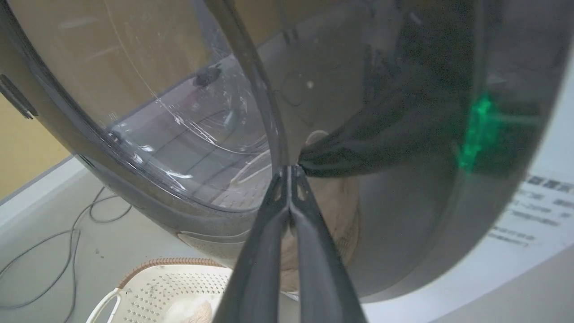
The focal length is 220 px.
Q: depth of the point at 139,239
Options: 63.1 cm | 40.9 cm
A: 63.1 cm
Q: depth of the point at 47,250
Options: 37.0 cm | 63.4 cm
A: 63.4 cm
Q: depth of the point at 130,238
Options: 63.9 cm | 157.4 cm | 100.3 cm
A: 63.9 cm
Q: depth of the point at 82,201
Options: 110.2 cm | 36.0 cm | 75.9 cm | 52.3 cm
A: 75.9 cm
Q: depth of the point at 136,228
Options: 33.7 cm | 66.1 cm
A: 66.1 cm
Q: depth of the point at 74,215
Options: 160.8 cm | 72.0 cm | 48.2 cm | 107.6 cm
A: 72.0 cm
